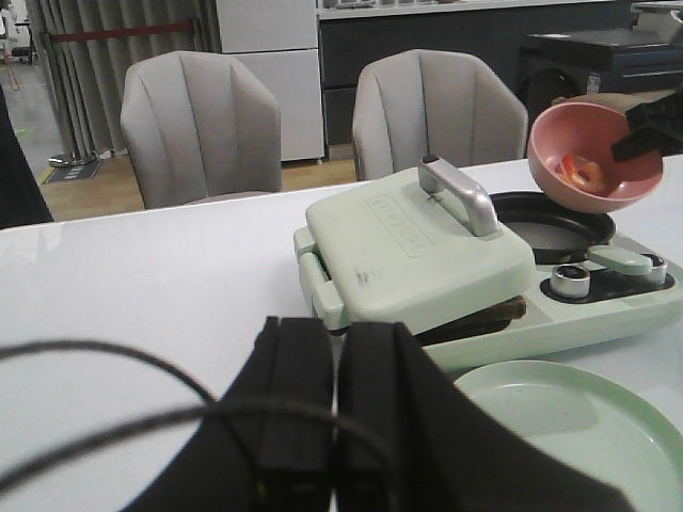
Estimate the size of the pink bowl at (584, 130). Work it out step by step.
True size ≈ 13.1 cm
Edge pixels: (544, 112), (631, 203)
Size in pixels = √((631 - 544)² + (203 - 112)²) = 126 px
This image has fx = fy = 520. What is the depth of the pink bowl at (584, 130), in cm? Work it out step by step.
Distance = focal length · true size / size in pixels = 520 · 13.1 / 126 = 54.1 cm
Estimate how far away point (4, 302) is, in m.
0.65
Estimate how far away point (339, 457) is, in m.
0.07
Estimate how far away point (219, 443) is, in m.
0.07
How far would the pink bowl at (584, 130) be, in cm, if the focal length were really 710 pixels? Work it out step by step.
Distance = focal length · true size / size in pixels = 710 · 13.1 / 126 = 73.8 cm
